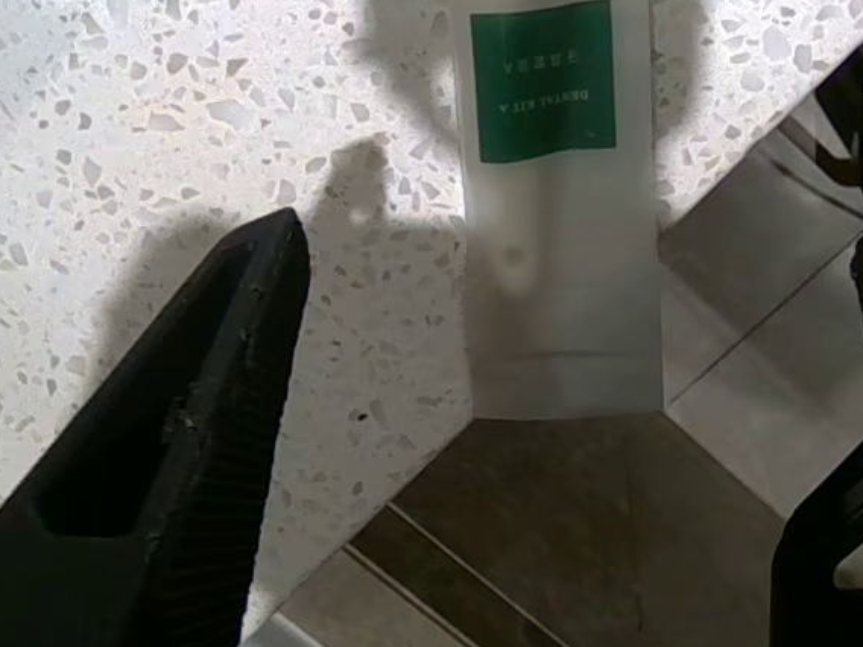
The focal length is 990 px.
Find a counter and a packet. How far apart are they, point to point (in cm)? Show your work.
Counter: at (31, 120), depth ≈ 20.5 cm
Packet: at (550, 90), depth ≈ 18.7 cm
Gap across the image ≈ 10.7 cm
Depth gap = 20.5 - 18.7 = 1.8 cm
Distance = √(gap across the image² + depth gap²) = √(10.7² + 1.8²) = 10.9 cm
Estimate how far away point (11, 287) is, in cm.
21.8
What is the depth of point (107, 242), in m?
0.213
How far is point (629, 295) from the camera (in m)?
0.204
